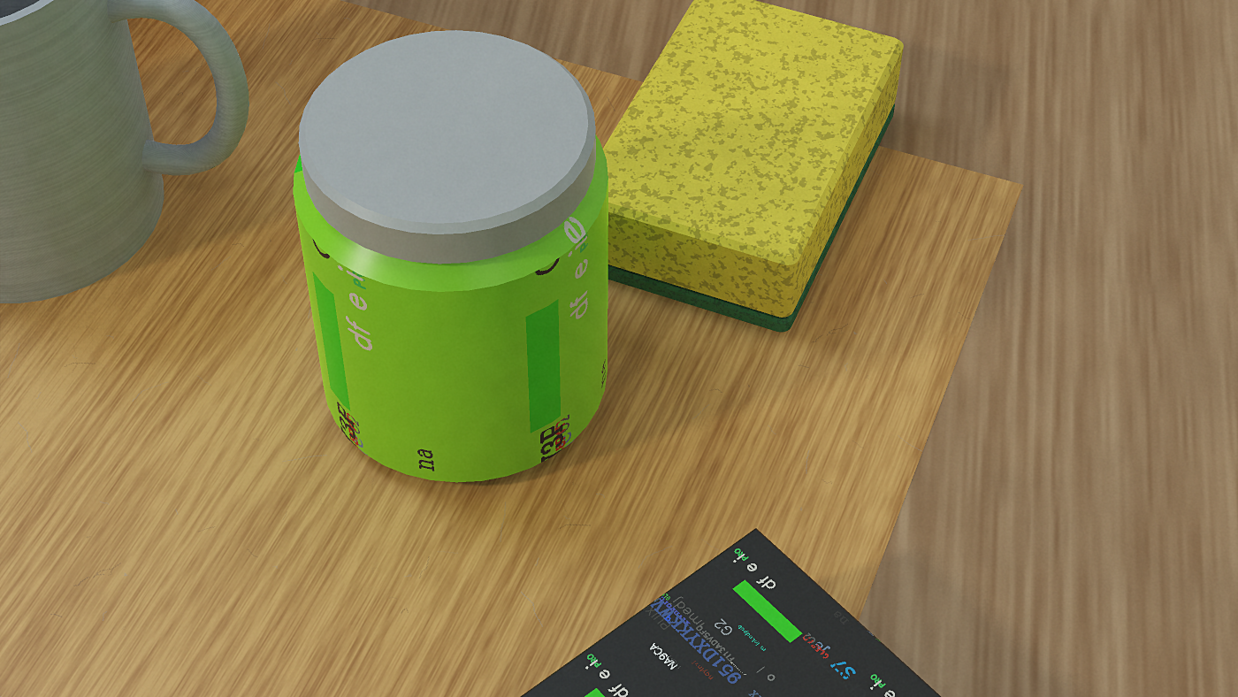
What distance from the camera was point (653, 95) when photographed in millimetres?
670

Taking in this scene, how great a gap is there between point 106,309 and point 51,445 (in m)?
0.056

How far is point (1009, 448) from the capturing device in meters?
0.618

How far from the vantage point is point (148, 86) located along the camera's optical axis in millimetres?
721

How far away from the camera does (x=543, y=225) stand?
539mm

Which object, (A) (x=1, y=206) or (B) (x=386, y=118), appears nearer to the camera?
(B) (x=386, y=118)

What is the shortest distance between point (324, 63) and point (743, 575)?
28.4cm

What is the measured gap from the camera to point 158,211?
26.66 inches

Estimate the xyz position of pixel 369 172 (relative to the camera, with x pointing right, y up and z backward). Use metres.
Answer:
(-0.066, 0.046, -0.538)

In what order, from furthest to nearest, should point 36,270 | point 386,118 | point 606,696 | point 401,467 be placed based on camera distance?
1. point 36,270
2. point 401,467
3. point 386,118
4. point 606,696

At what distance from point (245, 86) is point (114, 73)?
0.039 metres

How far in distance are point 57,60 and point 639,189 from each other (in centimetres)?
17.9

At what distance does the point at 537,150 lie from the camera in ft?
1.786

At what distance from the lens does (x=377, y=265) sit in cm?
54.0

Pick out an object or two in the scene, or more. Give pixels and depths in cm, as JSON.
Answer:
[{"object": "jar", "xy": [455, 253], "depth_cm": 53.2}, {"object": "sponge", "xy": [745, 157], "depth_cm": 65.1}]

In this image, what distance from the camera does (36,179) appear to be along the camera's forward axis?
0.618m

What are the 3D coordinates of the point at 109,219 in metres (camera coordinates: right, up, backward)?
(-0.161, 0.041, -0.648)
